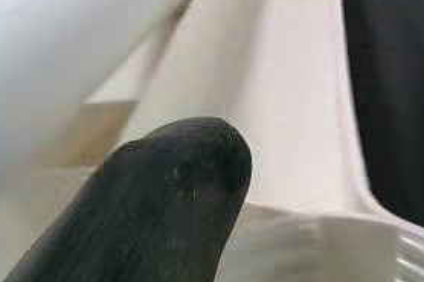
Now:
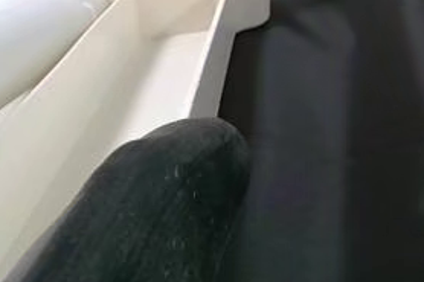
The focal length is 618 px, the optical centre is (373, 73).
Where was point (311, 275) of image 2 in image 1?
out of view
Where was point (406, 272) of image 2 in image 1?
out of view
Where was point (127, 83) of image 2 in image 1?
[248, 9]
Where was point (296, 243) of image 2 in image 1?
out of view
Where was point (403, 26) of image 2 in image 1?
out of view
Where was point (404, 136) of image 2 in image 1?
out of view
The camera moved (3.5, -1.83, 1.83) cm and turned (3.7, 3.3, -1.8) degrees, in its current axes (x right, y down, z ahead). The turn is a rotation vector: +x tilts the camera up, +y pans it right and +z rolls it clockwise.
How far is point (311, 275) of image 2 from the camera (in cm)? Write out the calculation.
Match in image 1: out of view, so can't triangulate
Estimated depth: about 17.4 cm
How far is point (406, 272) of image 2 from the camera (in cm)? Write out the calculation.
Match in image 1: out of view, so can't triangulate
Estimated depth: about 17.8 cm
